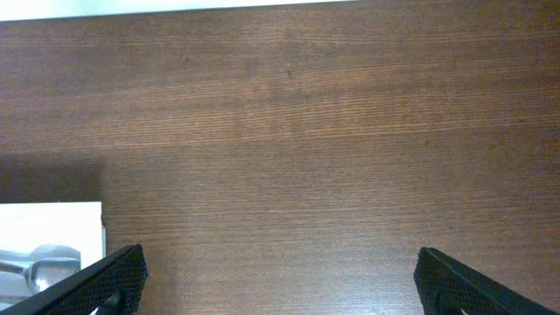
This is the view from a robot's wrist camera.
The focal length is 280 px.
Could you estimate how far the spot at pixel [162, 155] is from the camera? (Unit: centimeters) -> ~30.1 centimeters.
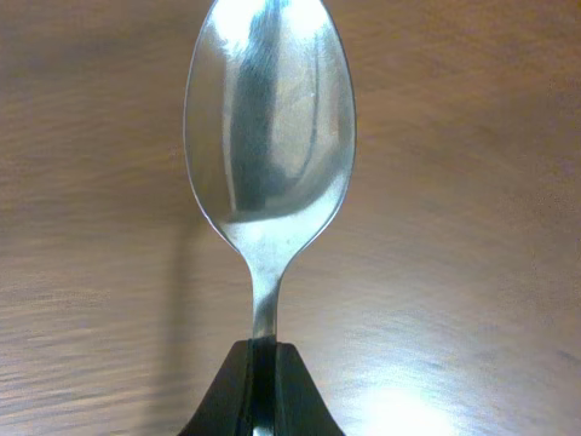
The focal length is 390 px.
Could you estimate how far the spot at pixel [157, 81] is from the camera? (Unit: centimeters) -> ~12.9 centimeters.
